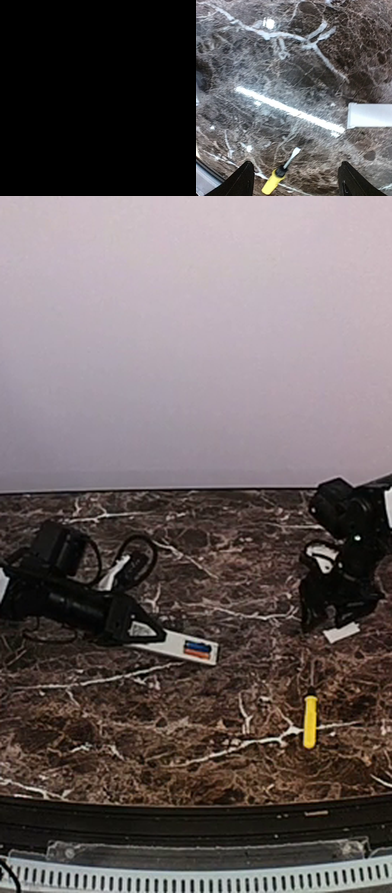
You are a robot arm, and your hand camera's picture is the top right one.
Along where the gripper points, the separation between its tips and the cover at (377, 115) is 4 centimetres.
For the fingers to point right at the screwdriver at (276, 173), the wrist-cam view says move down.
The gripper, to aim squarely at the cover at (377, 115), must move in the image up.
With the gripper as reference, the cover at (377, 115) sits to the right.
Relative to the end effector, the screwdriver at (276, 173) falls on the left.
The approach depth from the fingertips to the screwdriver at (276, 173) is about 5 centimetres.
